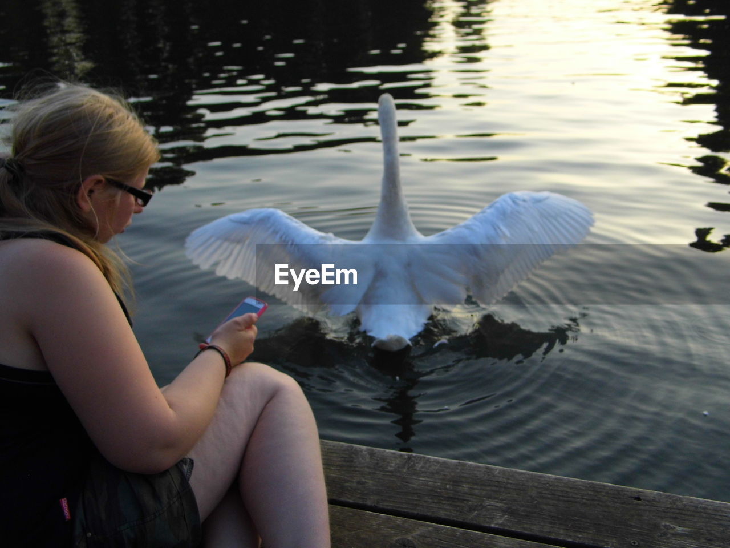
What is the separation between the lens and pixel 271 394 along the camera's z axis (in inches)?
95.2

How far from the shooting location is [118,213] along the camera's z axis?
2125 mm

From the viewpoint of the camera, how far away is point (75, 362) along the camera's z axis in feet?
5.76

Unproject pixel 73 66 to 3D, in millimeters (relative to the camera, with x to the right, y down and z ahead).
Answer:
(-5858, -4171, 14188)

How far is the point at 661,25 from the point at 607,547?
702 inches

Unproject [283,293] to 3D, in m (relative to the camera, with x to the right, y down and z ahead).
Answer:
(-0.68, 0.16, 5.86)

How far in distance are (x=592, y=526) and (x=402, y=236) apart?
124 inches

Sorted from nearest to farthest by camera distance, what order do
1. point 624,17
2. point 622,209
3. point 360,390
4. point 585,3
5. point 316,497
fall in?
point 316,497 → point 360,390 → point 622,209 → point 624,17 → point 585,3

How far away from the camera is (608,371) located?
475 cm

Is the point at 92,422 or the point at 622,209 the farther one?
the point at 622,209

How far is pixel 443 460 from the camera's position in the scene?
9.61ft

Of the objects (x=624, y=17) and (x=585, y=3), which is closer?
(x=624, y=17)

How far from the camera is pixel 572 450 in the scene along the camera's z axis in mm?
4008

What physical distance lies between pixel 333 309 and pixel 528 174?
13.6ft

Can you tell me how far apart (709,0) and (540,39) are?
22.4ft

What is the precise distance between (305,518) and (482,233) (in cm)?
342

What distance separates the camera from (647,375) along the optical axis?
467 centimetres

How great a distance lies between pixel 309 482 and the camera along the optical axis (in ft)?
7.17

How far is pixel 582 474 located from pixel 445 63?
12599 mm

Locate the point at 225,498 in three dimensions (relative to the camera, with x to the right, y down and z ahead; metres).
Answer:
(-0.46, 0.74, 2.34)

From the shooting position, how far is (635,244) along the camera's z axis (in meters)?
6.57

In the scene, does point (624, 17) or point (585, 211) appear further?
point (624, 17)

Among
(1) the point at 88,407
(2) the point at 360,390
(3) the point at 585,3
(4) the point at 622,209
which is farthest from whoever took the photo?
(3) the point at 585,3
